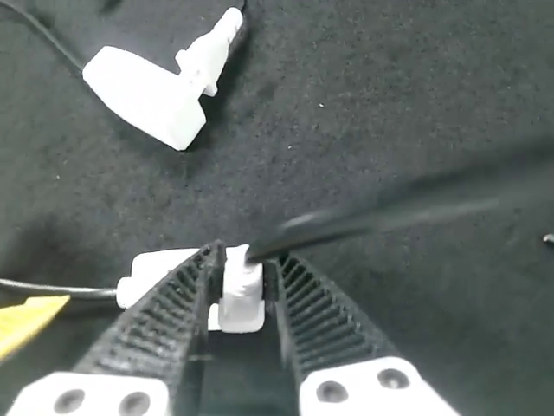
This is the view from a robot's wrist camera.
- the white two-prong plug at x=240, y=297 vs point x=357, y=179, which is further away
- Point x=357, y=179
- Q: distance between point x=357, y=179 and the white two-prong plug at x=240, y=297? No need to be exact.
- About 8 cm
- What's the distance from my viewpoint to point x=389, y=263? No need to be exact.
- About 16 cm
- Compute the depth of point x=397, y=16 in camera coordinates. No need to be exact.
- About 19 cm
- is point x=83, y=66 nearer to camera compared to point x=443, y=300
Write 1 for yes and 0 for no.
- 0
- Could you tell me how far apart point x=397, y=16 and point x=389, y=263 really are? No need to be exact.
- About 12 cm
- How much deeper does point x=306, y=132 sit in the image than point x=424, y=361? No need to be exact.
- About 3 cm
